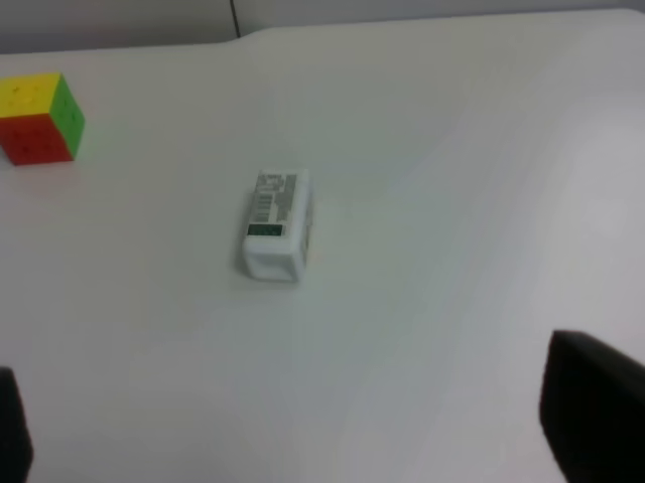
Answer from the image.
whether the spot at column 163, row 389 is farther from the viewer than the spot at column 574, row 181 No
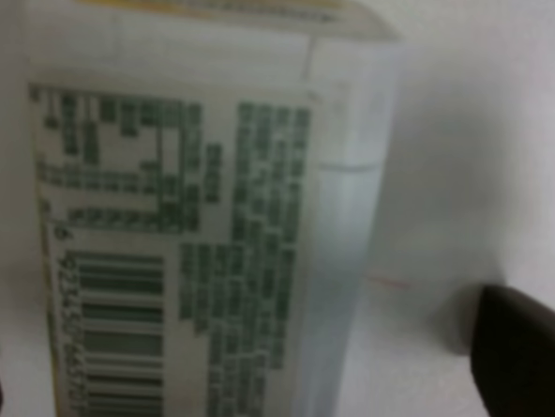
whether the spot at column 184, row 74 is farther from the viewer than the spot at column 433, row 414 No
